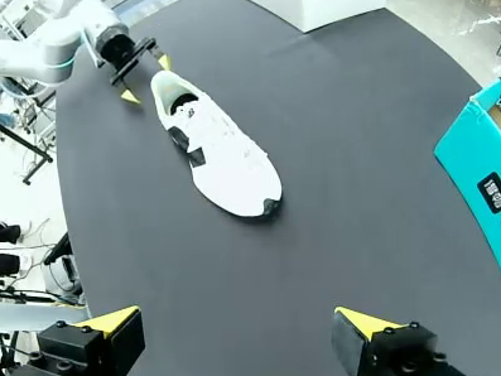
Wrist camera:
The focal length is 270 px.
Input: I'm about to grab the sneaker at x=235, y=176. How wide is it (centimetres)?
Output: Probably around 9.7 centimetres.
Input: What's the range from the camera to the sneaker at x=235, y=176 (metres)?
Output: Somewhere near 0.384 metres.
